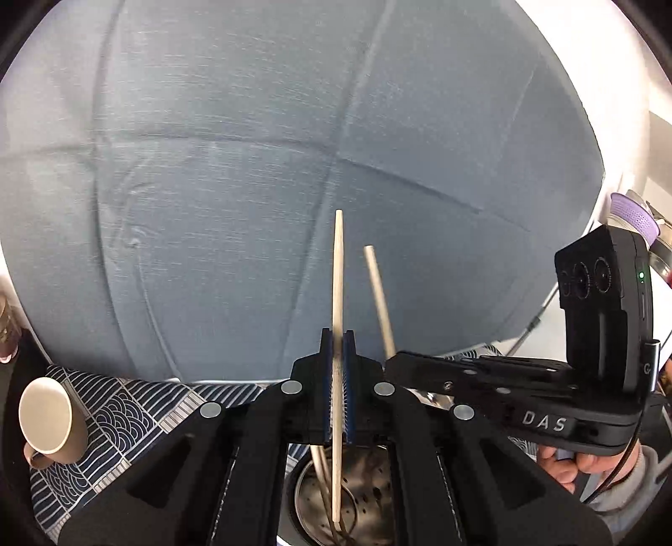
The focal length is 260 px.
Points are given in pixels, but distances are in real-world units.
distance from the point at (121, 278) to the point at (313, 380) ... 22 cm
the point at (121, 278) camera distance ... 18 cm
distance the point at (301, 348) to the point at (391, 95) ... 30 cm
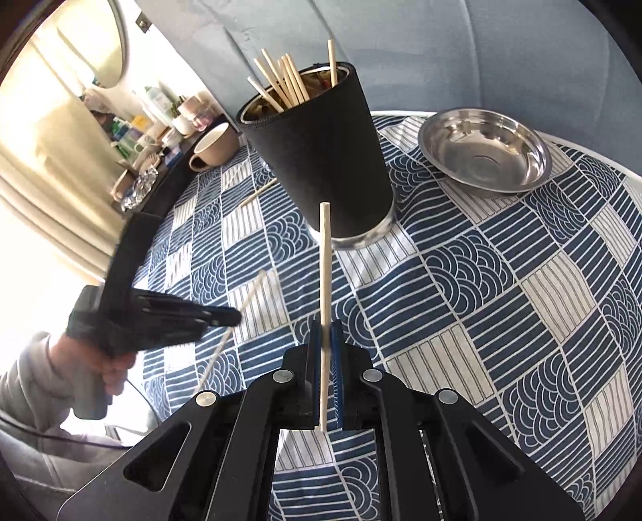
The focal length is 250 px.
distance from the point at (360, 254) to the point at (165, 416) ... 35 cm
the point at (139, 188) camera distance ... 48 cm
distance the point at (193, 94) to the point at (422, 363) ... 76 cm
